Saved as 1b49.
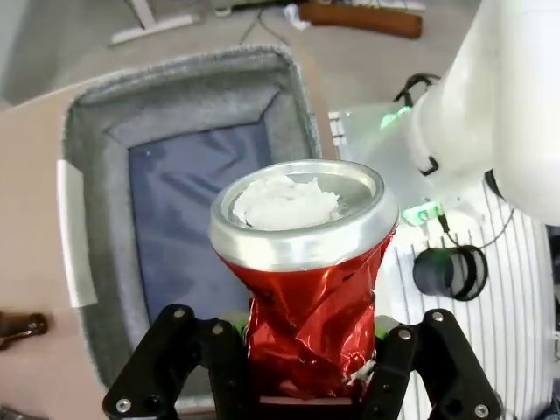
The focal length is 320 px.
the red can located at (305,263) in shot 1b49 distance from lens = 3.3 inches
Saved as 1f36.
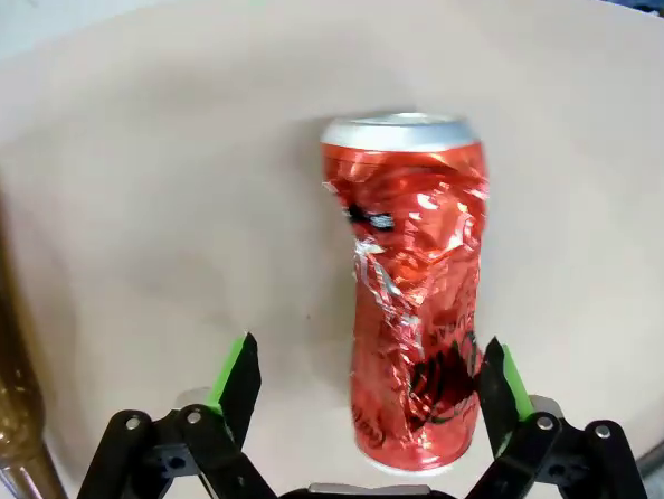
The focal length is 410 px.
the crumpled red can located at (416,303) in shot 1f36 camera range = 4.8 inches
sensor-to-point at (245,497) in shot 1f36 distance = 2.8 inches
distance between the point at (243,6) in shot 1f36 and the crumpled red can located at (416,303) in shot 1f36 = 4.9 inches
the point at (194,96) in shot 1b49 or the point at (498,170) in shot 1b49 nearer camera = the point at (498,170) in shot 1b49
